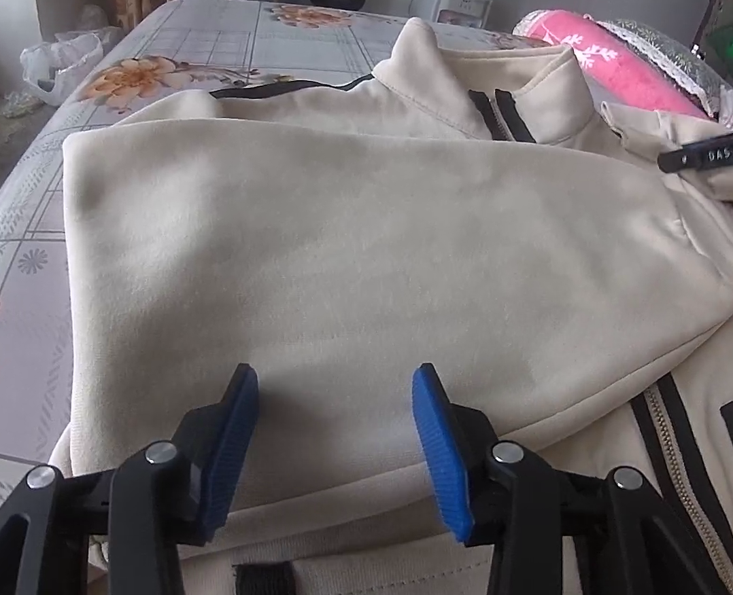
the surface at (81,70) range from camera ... 37.0 inches
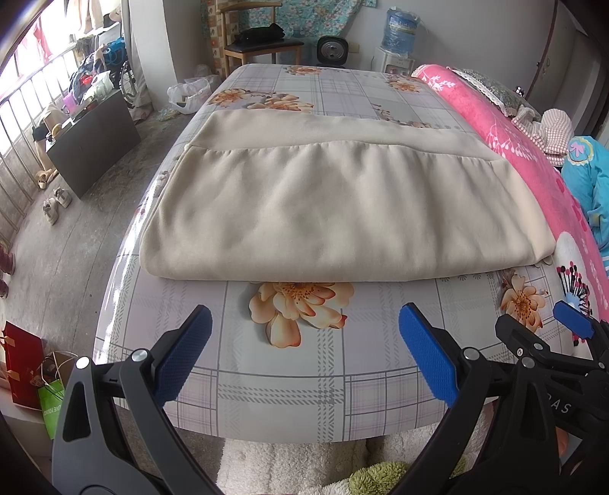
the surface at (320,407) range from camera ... 5.9 inches
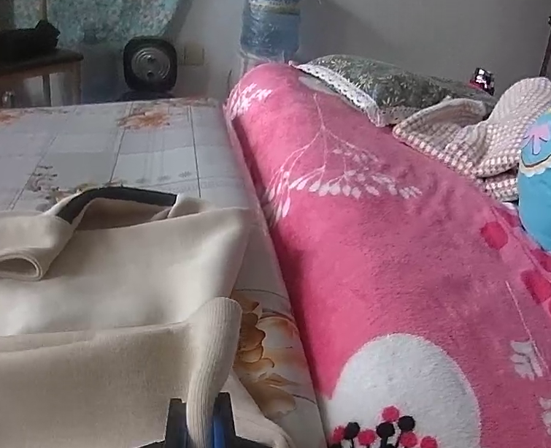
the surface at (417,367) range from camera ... 10.6 inches
